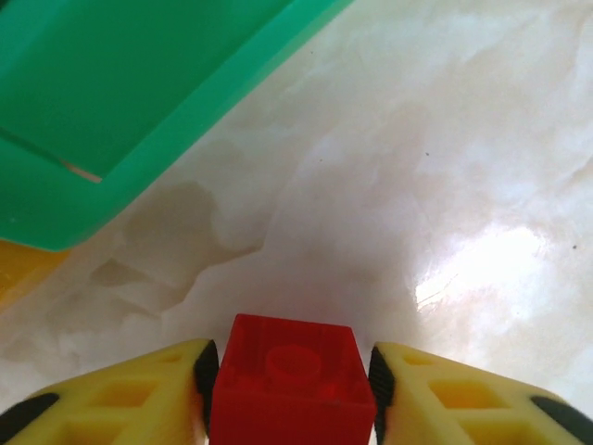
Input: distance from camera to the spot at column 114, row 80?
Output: About 4.7 cm
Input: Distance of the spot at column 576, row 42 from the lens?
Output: About 8.3 cm
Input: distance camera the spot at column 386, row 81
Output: About 8.5 cm
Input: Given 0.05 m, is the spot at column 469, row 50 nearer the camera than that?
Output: No
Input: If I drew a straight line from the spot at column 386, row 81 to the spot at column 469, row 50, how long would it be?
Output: About 2.0 cm
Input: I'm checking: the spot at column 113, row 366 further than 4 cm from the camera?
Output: Yes
